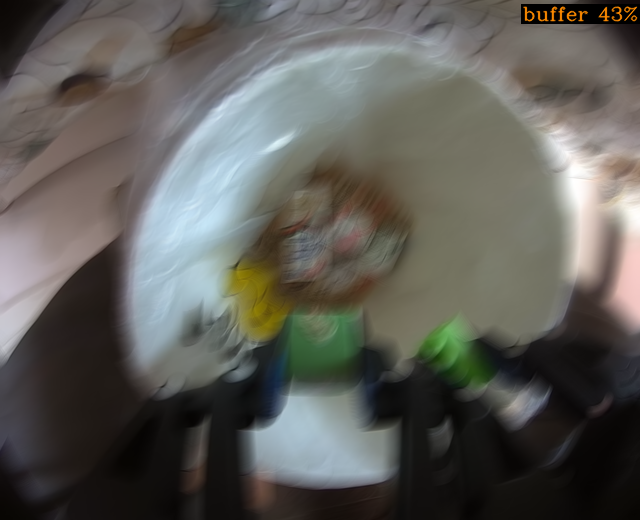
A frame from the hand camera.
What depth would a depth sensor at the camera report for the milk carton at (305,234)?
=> roughly 31.7 cm
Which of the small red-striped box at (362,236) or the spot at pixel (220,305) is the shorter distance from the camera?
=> the spot at pixel (220,305)
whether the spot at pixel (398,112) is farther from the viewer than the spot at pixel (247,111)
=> yes
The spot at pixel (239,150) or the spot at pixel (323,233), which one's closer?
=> the spot at pixel (239,150)
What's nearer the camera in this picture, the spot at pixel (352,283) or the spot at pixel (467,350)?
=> the spot at pixel (467,350)
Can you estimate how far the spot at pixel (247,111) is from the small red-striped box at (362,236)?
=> roughly 27.3 cm
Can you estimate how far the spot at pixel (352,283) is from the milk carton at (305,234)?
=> roughly 9.8 cm
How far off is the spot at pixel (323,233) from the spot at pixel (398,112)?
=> roughly 21.3 cm
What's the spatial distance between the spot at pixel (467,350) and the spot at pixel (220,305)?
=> roughly 16.2 cm
